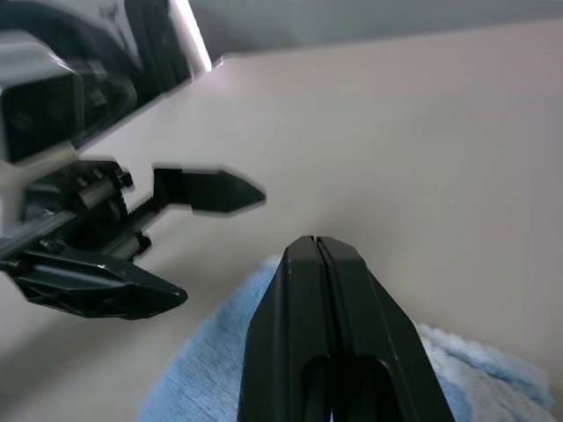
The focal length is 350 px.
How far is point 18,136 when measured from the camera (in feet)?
0.50

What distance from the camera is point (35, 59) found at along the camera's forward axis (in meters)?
0.15

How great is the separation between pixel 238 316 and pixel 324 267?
0.16 metres

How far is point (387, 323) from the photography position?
0.06 meters

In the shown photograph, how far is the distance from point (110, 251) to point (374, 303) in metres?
0.16

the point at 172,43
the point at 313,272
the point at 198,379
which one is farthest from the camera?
the point at 172,43

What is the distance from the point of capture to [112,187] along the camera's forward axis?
0.19 m

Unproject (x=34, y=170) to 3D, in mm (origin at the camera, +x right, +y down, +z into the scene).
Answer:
(-116, -19, 165)

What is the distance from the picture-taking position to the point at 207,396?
0.18 metres

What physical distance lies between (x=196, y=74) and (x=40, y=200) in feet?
2.61

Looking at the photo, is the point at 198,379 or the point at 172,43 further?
the point at 172,43

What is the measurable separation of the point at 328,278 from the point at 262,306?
0.049ft

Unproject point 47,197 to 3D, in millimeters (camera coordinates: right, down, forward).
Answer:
(-110, -6, 166)

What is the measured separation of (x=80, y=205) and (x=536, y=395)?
0.22 metres

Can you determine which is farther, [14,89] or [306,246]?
[14,89]

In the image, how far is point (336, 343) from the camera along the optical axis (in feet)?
0.20

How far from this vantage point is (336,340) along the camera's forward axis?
0.06 m

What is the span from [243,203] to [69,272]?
0.09 m

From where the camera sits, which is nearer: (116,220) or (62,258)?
(62,258)

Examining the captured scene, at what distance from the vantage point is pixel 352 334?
60 mm

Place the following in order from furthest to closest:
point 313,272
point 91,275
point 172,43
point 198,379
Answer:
point 172,43
point 198,379
point 91,275
point 313,272

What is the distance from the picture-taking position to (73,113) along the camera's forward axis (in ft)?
0.55

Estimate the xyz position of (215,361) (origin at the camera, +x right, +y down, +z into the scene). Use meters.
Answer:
(-0.035, 0.087, 0.199)
